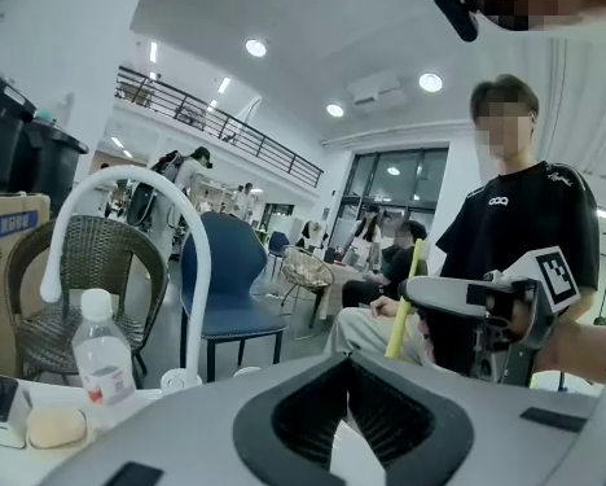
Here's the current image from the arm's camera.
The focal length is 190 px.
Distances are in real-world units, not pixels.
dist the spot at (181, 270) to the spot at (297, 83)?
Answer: 595.3 centimeters
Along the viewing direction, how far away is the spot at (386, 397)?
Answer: 6.3 centimeters
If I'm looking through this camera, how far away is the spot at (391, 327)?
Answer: 59.7 centimeters
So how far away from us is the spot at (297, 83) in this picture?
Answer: 469.8 centimeters
